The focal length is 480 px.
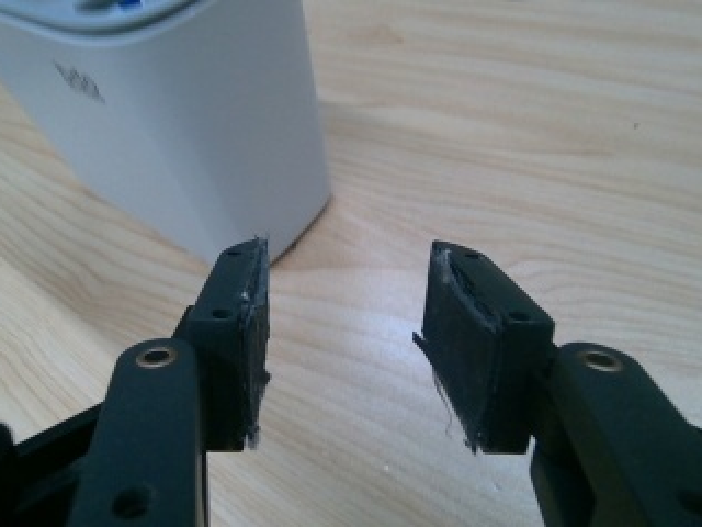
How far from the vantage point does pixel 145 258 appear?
0.218 metres

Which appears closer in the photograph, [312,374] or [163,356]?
[163,356]

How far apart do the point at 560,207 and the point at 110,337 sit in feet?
0.648

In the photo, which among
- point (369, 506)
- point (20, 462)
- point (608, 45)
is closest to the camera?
point (20, 462)

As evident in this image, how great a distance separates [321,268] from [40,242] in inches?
6.00

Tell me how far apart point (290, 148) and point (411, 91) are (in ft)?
0.392

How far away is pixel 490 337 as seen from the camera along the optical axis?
0.078m

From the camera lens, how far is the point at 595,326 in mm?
175

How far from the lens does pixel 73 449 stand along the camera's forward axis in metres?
0.064

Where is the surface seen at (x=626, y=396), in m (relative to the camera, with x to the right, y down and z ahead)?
(0.036, 0.017, 0.066)

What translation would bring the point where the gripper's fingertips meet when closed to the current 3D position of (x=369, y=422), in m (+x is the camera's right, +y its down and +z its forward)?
(0.007, 0.047, 0.050)

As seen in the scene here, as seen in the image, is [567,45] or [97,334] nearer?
[97,334]

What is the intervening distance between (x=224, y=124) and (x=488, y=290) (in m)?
0.101

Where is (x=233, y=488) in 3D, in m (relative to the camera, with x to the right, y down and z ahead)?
(-0.039, 0.074, 0.154)

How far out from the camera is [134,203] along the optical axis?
211mm

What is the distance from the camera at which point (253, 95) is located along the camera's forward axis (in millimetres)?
150

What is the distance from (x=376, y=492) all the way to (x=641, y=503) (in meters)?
0.112

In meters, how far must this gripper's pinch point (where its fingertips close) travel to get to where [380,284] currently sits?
0.083

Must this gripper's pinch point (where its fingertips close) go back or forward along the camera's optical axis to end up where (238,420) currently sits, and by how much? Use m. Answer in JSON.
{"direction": "back", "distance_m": 0.035}

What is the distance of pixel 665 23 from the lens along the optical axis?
27.7 centimetres

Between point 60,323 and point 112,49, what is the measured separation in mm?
134

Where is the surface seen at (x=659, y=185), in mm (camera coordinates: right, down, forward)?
(127, -32, 209)

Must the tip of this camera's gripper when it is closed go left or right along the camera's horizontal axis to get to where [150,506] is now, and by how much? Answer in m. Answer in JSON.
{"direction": "left", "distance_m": 0.019}

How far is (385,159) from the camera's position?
0.238m

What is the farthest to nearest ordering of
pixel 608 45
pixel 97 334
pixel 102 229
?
pixel 608 45
pixel 102 229
pixel 97 334

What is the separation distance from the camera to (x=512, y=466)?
15.0cm

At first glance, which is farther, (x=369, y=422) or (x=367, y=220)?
(x=367, y=220)
